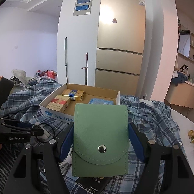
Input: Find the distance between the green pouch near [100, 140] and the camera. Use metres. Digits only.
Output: 0.097
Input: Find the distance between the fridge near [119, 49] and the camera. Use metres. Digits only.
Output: 0.862
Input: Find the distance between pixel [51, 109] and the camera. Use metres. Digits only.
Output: 0.234
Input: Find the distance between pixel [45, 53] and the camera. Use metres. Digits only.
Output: 2.502
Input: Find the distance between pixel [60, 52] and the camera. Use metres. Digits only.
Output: 1.516
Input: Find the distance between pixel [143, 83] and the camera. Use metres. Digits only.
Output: 1.447
